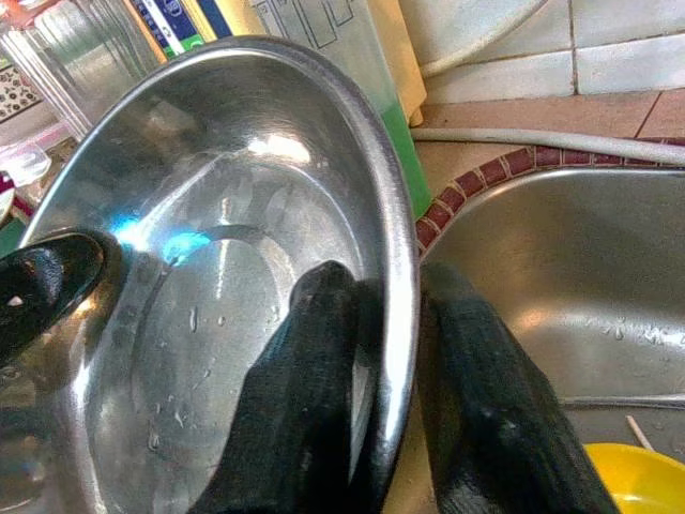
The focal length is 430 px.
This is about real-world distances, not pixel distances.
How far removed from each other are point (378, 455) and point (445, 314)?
0.03 metres

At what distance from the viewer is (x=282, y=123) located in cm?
13.8

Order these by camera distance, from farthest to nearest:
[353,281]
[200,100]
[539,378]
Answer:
1. [200,100]
2. [353,281]
3. [539,378]

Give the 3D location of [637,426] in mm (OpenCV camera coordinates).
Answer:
(203, 120, 294)

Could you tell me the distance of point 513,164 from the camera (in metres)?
0.31

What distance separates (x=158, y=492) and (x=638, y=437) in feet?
1.00

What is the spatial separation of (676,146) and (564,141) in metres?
0.06

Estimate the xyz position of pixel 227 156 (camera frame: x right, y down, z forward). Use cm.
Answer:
(-4.4, -3.7, 16.5)

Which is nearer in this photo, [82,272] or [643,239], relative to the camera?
[82,272]

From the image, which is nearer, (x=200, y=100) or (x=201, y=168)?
(x=200, y=100)

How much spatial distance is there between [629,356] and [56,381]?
1.195 ft

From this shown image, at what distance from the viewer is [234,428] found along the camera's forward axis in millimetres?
59

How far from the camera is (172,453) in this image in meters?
0.14

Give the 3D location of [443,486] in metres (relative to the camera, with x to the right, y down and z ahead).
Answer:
(0.016, 0.037, 0.067)

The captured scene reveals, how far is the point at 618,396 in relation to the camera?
0.31m

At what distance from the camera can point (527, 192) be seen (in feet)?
0.99

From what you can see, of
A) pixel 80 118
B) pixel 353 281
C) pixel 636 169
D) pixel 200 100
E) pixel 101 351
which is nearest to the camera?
pixel 353 281

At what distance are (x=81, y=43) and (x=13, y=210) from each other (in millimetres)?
182

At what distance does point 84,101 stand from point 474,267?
311 millimetres

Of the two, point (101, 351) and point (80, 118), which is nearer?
point (101, 351)

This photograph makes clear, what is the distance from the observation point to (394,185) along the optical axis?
3.18 inches

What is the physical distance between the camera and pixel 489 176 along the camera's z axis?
1.020ft

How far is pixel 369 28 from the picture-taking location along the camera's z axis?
234 millimetres
